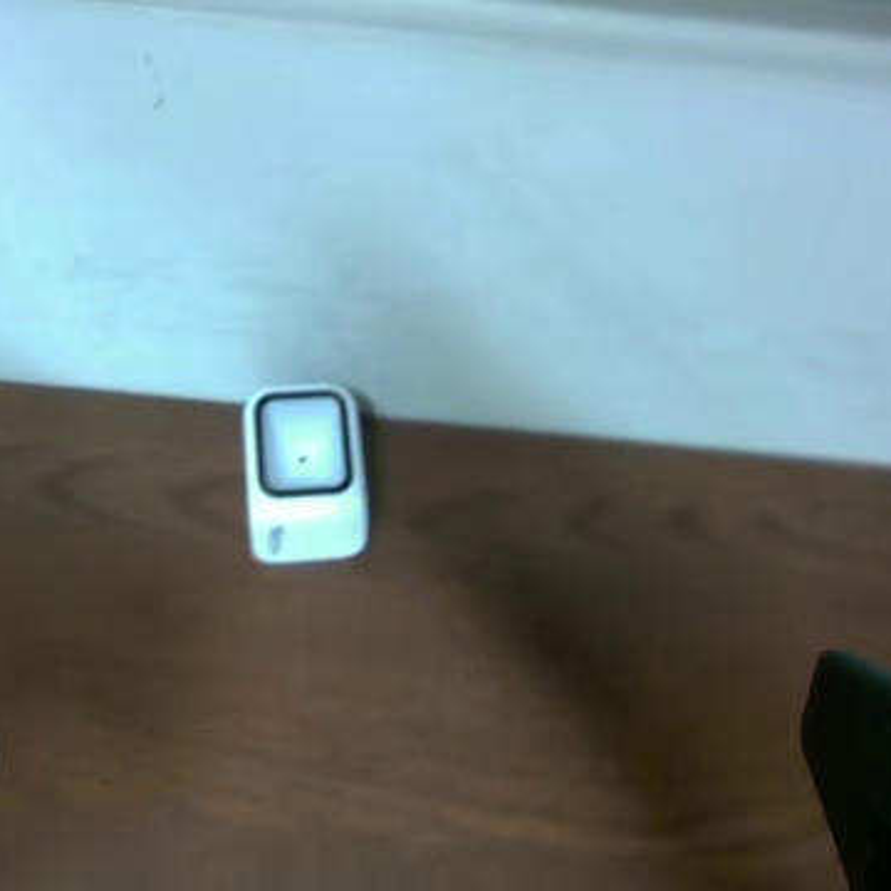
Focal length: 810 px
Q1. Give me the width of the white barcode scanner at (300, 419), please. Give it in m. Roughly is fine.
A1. 0.09

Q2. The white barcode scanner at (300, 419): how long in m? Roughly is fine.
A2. 0.14

